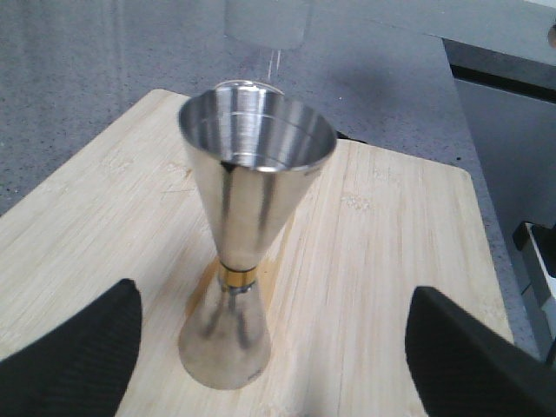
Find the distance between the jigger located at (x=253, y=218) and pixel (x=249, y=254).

Around 23 millimetres.

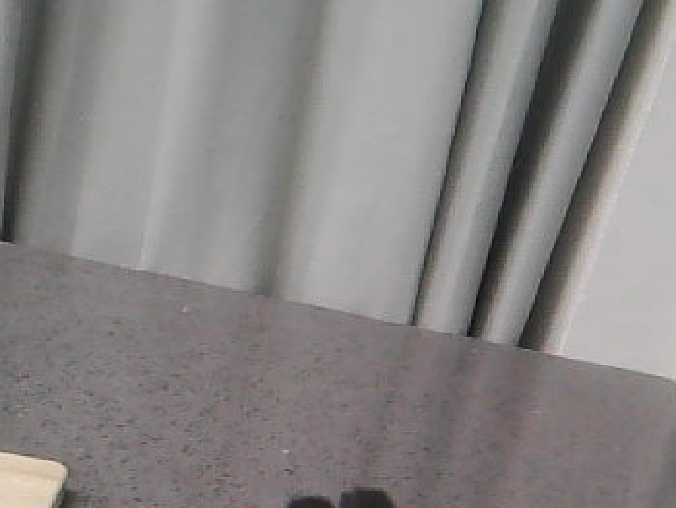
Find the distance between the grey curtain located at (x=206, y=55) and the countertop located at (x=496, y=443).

Around 360 millimetres.

